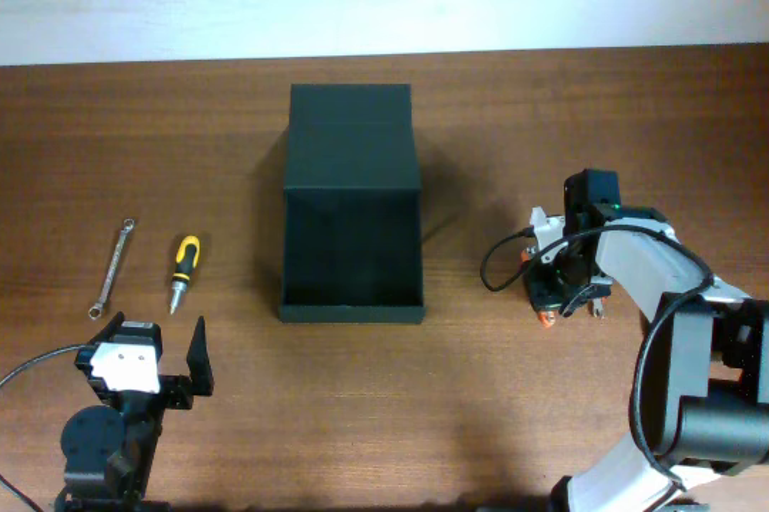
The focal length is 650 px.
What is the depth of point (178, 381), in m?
0.682
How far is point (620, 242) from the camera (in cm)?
63.5
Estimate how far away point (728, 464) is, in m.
0.498
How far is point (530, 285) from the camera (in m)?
0.843
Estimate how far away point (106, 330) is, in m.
0.735
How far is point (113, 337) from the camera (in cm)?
76.0
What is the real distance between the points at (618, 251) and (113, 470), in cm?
51.9
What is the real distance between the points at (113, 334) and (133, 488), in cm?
19.5
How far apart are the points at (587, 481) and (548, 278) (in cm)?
26.7
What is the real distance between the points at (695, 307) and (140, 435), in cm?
51.3
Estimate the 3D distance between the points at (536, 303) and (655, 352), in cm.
33.7
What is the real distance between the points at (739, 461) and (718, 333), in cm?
9.6
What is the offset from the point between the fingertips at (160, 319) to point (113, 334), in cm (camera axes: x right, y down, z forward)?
-5.3, 1.8, -0.6
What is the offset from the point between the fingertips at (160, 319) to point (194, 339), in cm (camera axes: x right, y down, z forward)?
4.9, 1.8, -4.2
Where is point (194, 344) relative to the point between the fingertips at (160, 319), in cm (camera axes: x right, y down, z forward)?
5.0, 2.3, -5.1
